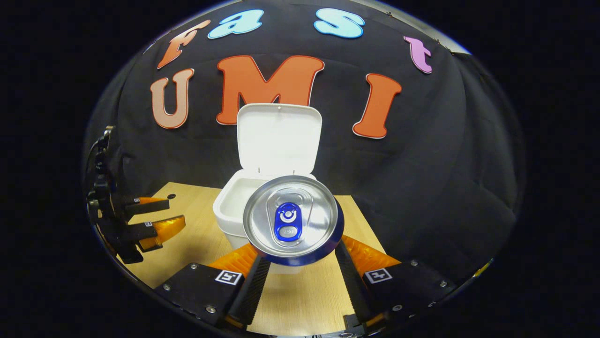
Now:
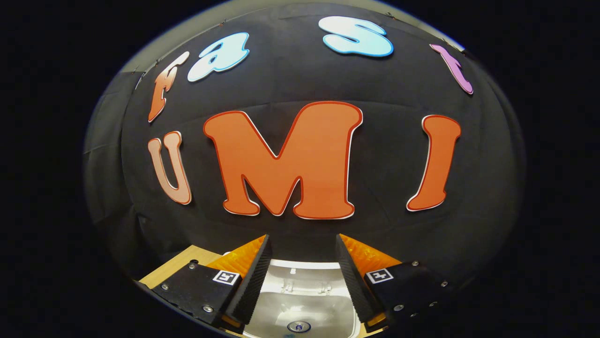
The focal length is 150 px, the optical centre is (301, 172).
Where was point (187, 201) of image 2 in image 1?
[180, 122]
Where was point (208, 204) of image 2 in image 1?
[200, 122]
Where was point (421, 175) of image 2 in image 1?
[363, 109]
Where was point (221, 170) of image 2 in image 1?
[223, 91]
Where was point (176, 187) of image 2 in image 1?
[173, 112]
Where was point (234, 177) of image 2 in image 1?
[232, 94]
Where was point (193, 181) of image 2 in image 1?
[192, 104]
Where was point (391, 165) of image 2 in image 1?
[340, 96]
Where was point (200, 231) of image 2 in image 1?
[183, 157]
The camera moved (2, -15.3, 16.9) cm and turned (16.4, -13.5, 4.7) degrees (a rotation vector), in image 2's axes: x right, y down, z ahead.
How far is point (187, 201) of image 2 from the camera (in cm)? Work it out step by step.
Match in image 1: (180, 122)
Lens distortion: too large to triangulate
Estimated depth ≈ 39.3 cm
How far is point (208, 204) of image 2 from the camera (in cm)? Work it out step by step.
Match in image 1: (200, 122)
Lens distortion: too large to triangulate
Estimated depth ≈ 38.3 cm
